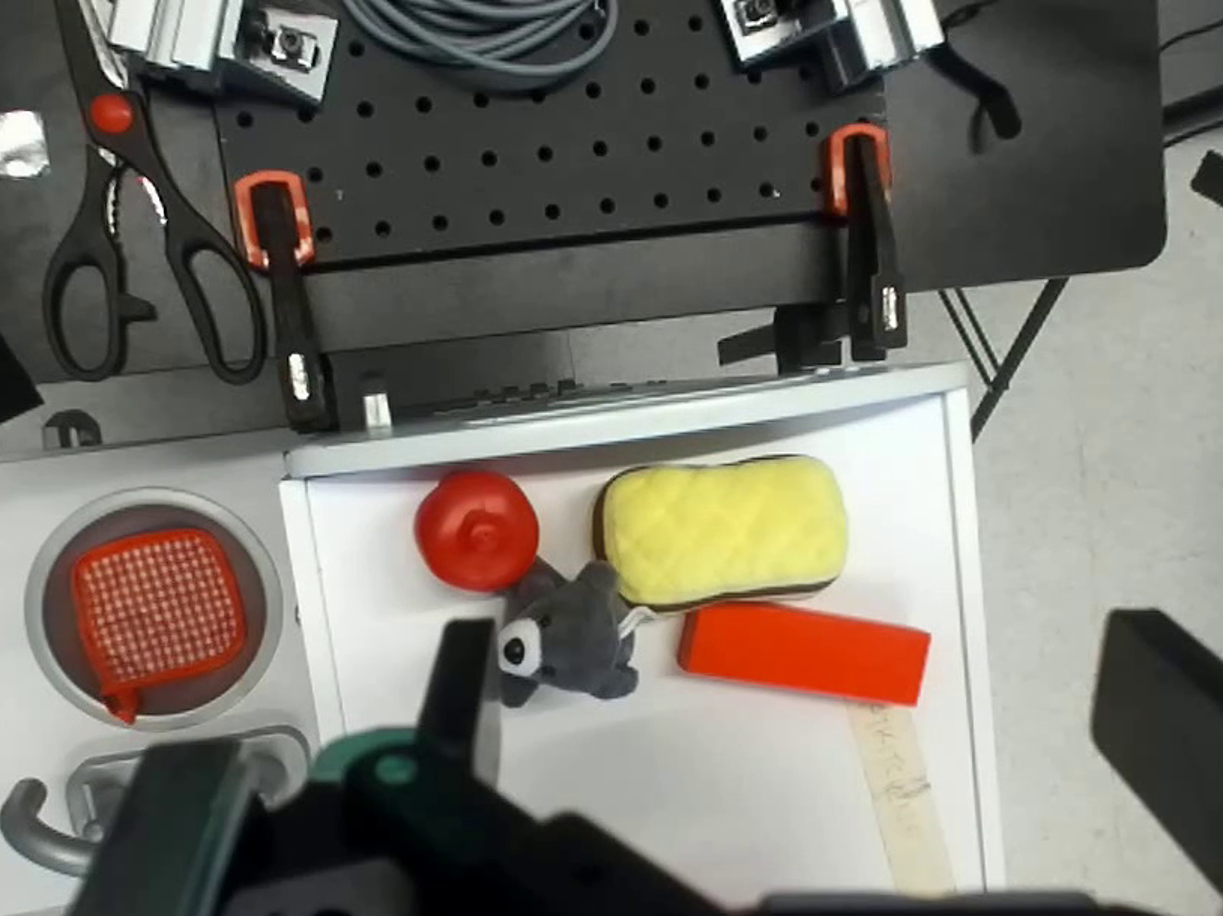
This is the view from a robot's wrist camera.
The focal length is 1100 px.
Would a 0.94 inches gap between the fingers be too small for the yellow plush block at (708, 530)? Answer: yes
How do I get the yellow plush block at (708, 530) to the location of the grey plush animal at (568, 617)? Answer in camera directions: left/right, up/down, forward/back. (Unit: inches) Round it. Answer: left by 2, down by 1 and back by 0
